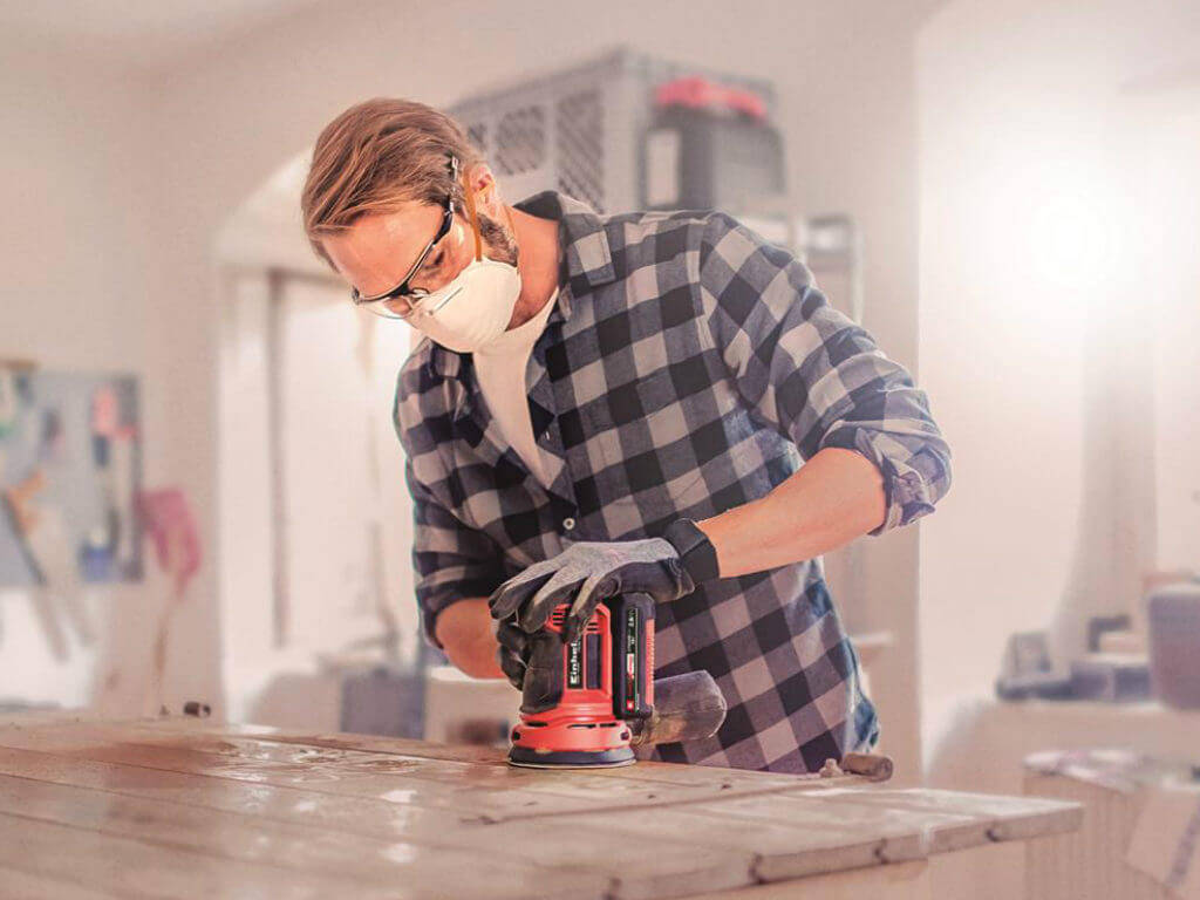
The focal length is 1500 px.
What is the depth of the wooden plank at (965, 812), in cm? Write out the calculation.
Opposite edges: (818, 795), (1081, 817)
Physical size ≈ 21.0 cm
Apparent size = √((1081 − 818)² + (817 − 795)²) = 264 px
Depth = focal length × physical size / apparent size = 1500 × 21.0 / 264 = 119.3 cm
